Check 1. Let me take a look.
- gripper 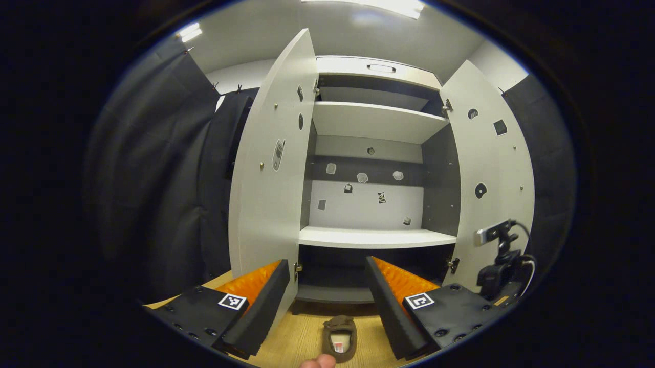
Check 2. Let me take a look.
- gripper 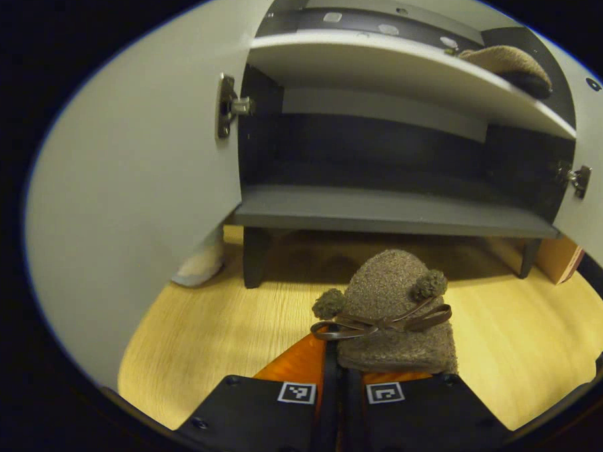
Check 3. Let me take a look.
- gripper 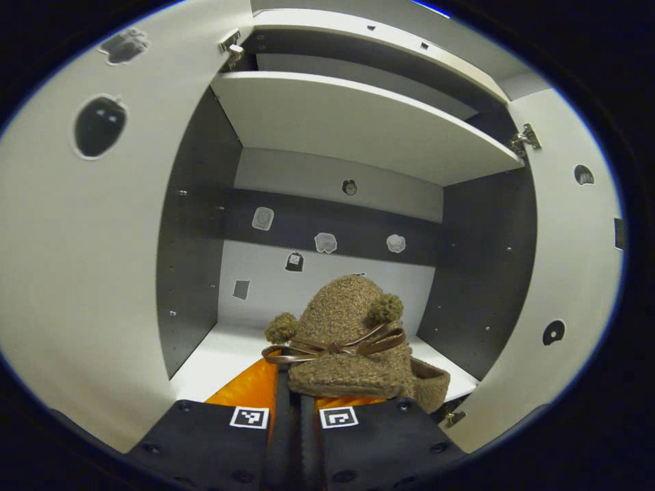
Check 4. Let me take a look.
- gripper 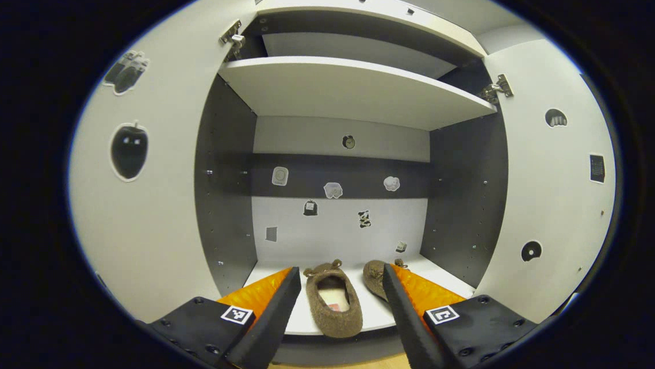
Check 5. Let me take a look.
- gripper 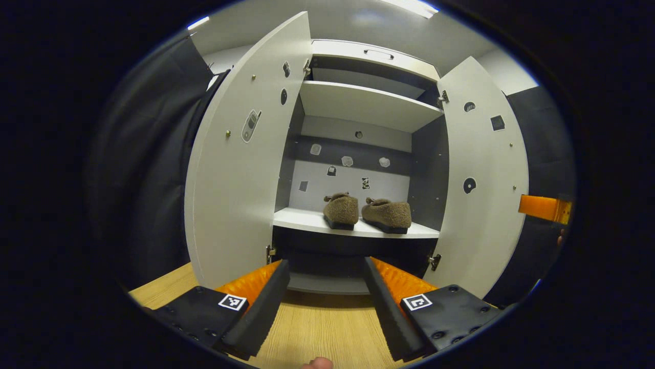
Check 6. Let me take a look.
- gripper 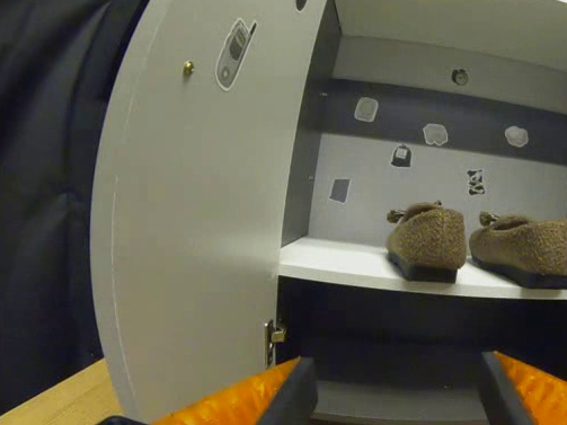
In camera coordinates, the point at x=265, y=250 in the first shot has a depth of 20.6cm.
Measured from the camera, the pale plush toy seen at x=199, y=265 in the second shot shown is 26.8cm away.
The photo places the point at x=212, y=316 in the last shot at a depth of 25.5cm.
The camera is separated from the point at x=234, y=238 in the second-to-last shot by 20.4cm.
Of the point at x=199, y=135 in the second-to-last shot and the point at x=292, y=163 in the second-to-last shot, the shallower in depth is the point at x=199, y=135 in the second-to-last shot.
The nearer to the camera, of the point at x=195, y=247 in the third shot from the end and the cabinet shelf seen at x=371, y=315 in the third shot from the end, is the point at x=195, y=247 in the third shot from the end.
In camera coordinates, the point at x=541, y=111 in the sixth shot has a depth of 53.4cm.
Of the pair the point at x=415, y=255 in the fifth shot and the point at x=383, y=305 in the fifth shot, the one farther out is the point at x=415, y=255 in the fifth shot.
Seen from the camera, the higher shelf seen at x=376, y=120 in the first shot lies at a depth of 54.8cm.
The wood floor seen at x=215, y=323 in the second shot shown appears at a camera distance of 22.8cm.
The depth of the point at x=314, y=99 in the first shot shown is 47.6cm.
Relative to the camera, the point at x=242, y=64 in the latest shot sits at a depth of 23.7cm.
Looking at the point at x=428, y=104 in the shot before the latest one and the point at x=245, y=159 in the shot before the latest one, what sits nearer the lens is the point at x=245, y=159 in the shot before the latest one.
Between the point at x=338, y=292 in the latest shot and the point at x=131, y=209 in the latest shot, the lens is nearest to the point at x=131, y=209 in the latest shot.
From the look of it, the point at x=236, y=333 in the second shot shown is 21.7cm from the camera.
